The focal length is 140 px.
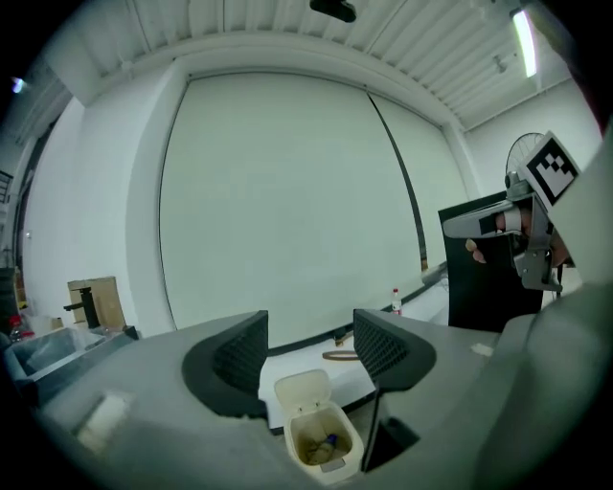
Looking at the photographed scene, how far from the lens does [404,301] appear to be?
104.0 centimetres

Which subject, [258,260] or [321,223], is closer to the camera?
[258,260]

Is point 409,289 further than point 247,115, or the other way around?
point 409,289

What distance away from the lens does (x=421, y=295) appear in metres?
1.085

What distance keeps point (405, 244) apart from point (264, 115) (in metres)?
1.352

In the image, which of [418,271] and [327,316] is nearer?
[327,316]

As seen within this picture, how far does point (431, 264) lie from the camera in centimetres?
105.6

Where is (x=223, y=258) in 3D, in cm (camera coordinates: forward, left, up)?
(63.0, 41.3, -7.2)

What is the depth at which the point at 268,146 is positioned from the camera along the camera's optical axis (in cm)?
73.7

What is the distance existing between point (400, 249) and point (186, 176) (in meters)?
1.433

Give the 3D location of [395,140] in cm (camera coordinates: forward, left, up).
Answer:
(108.5, -81.3, 99.4)

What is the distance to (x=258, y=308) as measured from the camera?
0.653 metres

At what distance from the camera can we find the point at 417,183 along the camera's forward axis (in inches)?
43.32

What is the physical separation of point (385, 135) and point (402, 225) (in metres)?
0.863

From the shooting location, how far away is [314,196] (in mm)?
789

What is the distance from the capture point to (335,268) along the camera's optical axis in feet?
2.587

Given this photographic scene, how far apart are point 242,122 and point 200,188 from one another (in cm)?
50.0
